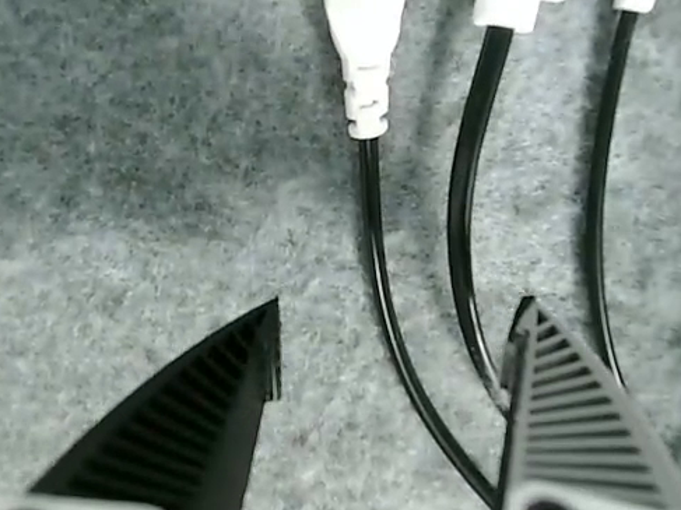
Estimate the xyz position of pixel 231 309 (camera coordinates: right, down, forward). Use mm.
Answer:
(-25, 13, 145)

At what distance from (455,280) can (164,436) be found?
0.227 feet

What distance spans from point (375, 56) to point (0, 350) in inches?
4.18

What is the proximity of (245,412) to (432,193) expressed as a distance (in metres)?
0.064

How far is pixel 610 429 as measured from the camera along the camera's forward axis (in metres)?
0.091

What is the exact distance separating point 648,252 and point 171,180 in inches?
4.29

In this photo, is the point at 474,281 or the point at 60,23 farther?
the point at 474,281

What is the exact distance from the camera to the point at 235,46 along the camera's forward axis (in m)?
0.130

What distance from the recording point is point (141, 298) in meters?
0.142

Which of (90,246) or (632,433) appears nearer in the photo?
(632,433)

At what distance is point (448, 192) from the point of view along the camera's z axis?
0.464ft

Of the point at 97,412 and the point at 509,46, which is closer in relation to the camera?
the point at 509,46

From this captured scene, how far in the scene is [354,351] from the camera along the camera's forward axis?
0.149 m

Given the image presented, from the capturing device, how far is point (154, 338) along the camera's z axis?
0.476 ft

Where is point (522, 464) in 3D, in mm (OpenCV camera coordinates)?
(23, 27, 84)

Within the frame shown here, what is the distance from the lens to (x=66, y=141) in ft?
0.434

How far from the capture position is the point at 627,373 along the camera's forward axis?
156 millimetres
